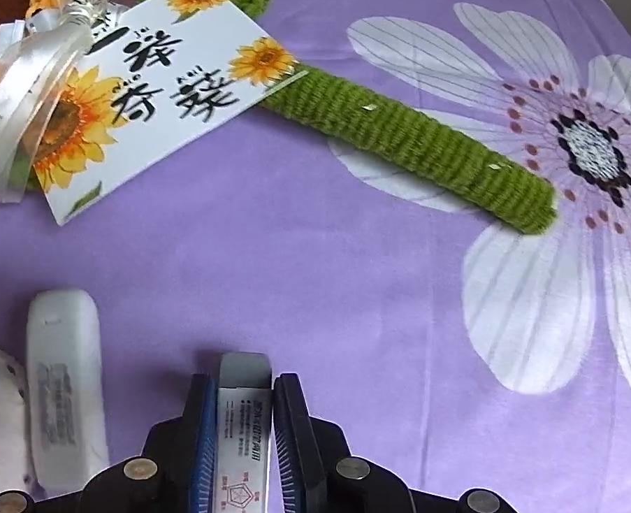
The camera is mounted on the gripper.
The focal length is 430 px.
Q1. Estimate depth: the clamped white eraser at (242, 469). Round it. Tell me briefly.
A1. The clamped white eraser at (242, 469) lies at roughly 4 in from the camera.

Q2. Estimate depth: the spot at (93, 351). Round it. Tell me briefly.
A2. The spot at (93, 351) lies at roughly 5 in from the camera.

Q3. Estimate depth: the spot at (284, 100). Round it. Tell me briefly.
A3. The spot at (284, 100) lies at roughly 6 in from the camera.

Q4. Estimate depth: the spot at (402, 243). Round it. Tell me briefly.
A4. The spot at (402, 243) lies at roughly 6 in from the camera.

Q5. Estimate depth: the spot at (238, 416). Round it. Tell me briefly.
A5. The spot at (238, 416) lies at roughly 5 in from the camera.

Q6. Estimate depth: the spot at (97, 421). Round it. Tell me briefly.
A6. The spot at (97, 421) lies at roughly 4 in from the camera.

